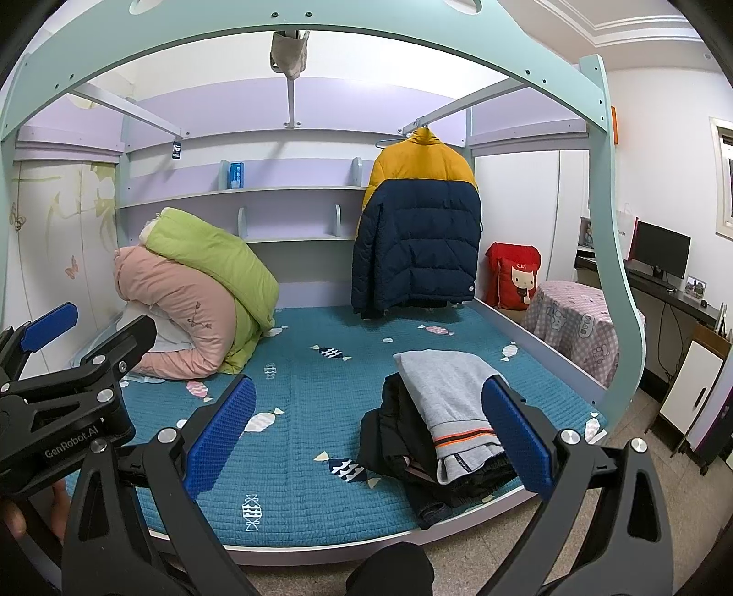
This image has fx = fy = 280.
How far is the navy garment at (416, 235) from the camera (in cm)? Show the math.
True size ≈ 52.5 cm
Endpoints: (415, 300), (417, 179)
Apparent size = √((417 - 415)² + (300 - 179)²) = 121 px
Depth = focal length · true size / apparent size = 280 · 52.5 / 121 = 121.5 cm
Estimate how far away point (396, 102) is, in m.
1.193
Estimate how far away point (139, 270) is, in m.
0.724
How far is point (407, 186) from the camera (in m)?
1.070
